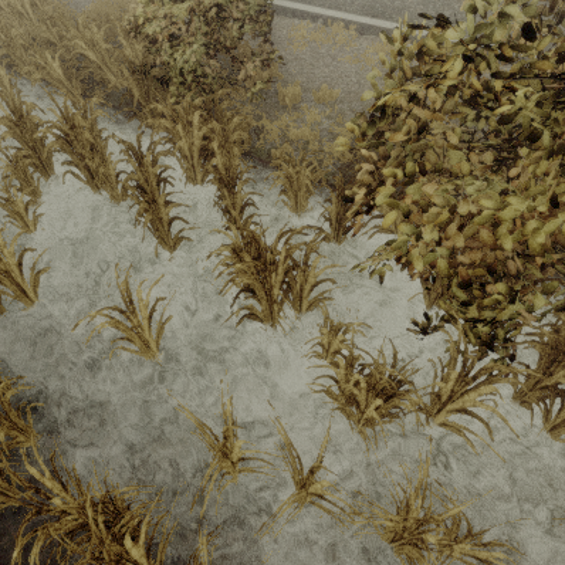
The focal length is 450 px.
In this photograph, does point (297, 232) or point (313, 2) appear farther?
point (313, 2)

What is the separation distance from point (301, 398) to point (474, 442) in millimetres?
1824

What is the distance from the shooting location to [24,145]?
6.48m

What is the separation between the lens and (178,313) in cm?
601

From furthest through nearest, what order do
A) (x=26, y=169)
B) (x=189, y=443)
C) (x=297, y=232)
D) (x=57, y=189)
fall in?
(x=57, y=189) → (x=26, y=169) → (x=189, y=443) → (x=297, y=232)

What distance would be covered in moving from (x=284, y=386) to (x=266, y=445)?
688 mm

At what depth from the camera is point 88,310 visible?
19.7ft

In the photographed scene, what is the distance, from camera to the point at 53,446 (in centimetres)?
505

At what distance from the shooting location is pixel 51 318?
593cm

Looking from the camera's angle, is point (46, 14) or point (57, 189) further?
point (46, 14)

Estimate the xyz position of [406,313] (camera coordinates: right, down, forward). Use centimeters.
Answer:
(152, 36, 607)

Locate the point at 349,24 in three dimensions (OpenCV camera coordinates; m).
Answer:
(1.26, -4.99, 8.66)

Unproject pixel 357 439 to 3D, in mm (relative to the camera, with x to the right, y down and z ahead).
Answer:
(759, 1671, 5225)

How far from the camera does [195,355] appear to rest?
18.7 ft

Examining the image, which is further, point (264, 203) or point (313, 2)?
point (313, 2)

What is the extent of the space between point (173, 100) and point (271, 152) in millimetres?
1701

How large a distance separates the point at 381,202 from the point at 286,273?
4.76 feet

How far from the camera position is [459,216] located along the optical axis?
3.93 m

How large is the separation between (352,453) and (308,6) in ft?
27.4

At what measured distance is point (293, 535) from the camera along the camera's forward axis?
4718 mm

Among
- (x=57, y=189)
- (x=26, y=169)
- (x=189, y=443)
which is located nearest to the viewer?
(x=189, y=443)

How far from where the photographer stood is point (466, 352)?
13.4ft

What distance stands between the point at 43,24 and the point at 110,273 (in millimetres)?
5534
